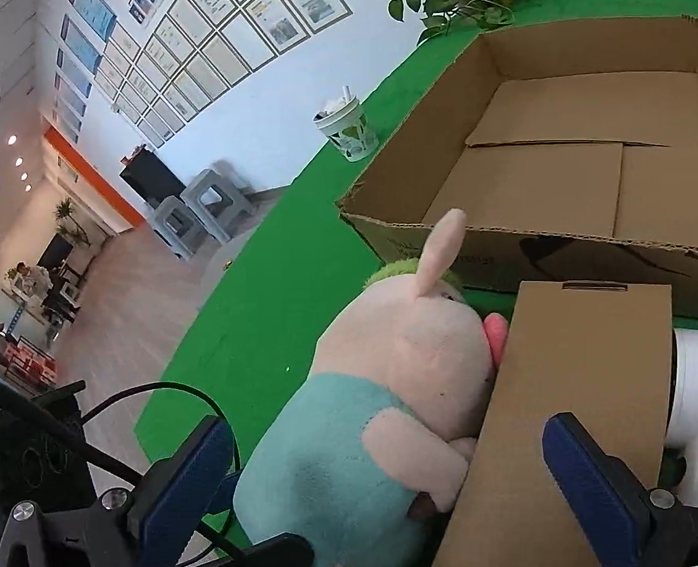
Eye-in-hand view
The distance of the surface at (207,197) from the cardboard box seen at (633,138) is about 3.34 m.
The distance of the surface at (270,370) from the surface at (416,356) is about 0.22 m.
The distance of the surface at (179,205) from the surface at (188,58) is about 1.53 m.
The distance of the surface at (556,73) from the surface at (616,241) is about 0.39 m.
